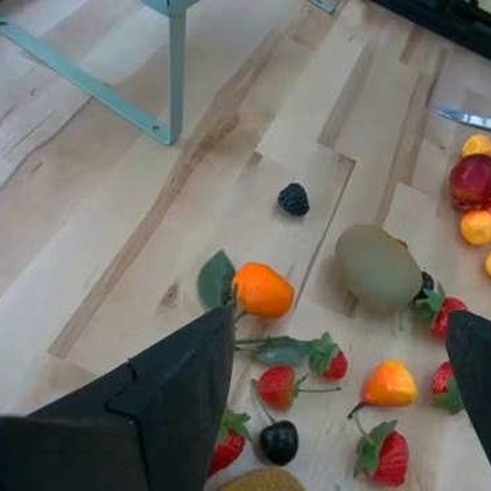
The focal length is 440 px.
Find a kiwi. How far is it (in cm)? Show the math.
Pixel: (378, 266)
Opposite edges: (341, 233), (410, 302)
Apparent size = √((410 − 341)² + (302 − 233)²) = 98 px
Actual size ≈ 7.2 cm
Depth = focal length × actual size / apparent size = 440 × 7.2 / 98 = 32.3 cm
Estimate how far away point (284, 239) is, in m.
0.354
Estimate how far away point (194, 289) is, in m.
0.313
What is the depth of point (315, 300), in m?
0.334
